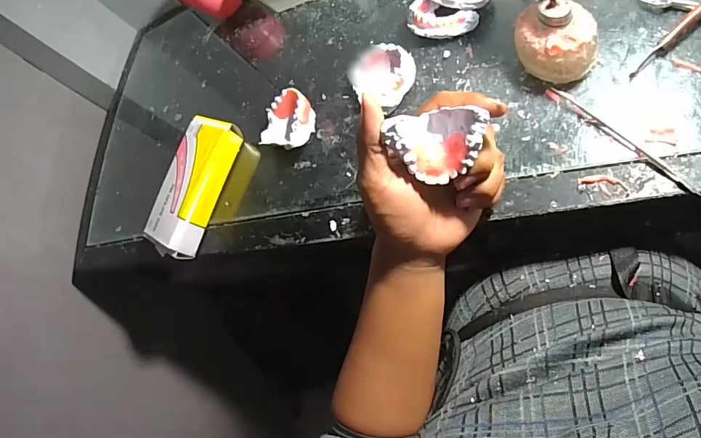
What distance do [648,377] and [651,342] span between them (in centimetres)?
3.4

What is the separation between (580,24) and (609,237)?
0.725 ft

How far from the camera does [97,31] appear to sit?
0.666 m

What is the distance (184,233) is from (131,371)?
436mm

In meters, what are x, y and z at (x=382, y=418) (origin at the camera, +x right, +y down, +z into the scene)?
(0.027, 0.186, 0.386)

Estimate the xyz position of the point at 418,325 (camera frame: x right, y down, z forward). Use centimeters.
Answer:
(5.7, 9.1, 37.3)

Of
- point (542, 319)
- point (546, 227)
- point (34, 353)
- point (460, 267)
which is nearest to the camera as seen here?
point (542, 319)

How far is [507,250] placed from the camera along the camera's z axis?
17.94 inches

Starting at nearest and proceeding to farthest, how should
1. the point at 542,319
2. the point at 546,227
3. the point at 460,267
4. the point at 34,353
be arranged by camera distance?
1. the point at 542,319
2. the point at 546,227
3. the point at 460,267
4. the point at 34,353

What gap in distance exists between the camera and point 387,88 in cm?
40.8

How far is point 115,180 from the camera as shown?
0.628 metres

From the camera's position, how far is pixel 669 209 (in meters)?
0.373

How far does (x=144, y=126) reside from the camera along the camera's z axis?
24.82 inches

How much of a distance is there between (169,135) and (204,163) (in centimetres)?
15.3

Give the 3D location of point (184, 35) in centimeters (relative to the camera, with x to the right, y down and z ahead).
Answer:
(-28.2, -30.2, 66.4)

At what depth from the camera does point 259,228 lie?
464 mm

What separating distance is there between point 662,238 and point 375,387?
1.083 ft

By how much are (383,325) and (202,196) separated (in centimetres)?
25.2

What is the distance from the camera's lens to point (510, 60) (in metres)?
0.388

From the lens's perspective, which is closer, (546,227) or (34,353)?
(546,227)

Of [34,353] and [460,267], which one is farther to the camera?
[34,353]

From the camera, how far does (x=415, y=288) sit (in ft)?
1.187
